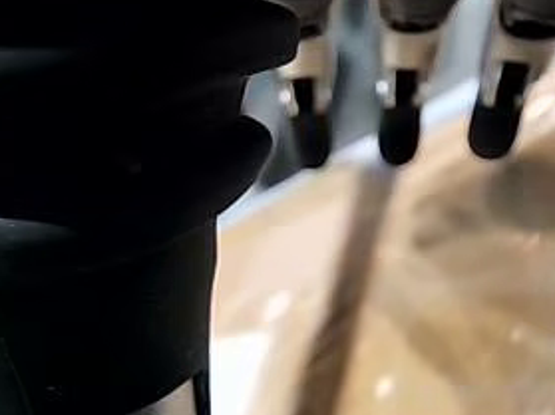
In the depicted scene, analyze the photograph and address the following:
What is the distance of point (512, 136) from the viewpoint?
0.154 meters

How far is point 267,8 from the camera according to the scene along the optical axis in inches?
2.74

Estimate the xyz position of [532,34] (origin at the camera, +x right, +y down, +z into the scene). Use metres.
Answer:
(0.055, -0.037, 0.130)

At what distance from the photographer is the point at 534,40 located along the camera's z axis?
0.131 m

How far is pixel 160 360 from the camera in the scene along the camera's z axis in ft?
0.247

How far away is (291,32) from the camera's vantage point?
74mm

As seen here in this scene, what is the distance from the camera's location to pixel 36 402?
7.1cm

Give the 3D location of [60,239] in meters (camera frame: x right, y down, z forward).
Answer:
(-0.021, 0.003, 0.061)

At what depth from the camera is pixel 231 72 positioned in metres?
0.067

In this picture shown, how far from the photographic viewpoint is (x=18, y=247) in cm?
6.0

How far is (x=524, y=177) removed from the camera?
0.178m

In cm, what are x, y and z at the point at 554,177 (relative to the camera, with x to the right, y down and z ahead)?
(8.1, -0.9, 17.2)
